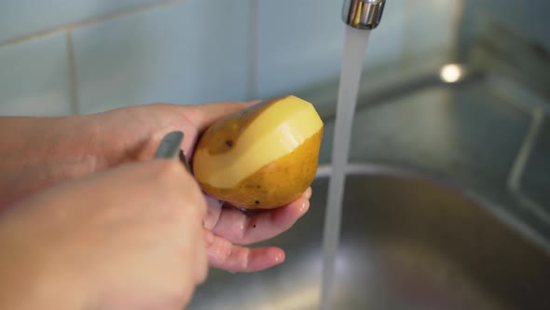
Distance from camera: which is greater, the spot at pixel (507, 111) or the spot at pixel (52, 6)? Reply in plain English.
Answer:
Of the spot at pixel (507, 111) and the spot at pixel (52, 6), the one with the larger depth is the spot at pixel (507, 111).
Estimate depth: the peeled potato @ (260, 154). In cm, please. Reply in plain English.
Answer:
The image puts the peeled potato @ (260, 154) at a depth of 64.3 cm.
Would you say the spot at pixel (405, 233) or the spot at pixel (43, 261) is farther from the camera? Reply in plain English.
Answer:
Of the spot at pixel (405, 233) and the spot at pixel (43, 261), the more remote from the camera is the spot at pixel (405, 233).
Can you measure the spot at pixel (52, 6) to the peeled potato @ (260, 154)? In cm, please. Reply in plain English.
Answer:
The Euclidean distance from the spot at pixel (52, 6) to the peeled potato @ (260, 154) measures 19.2 cm.
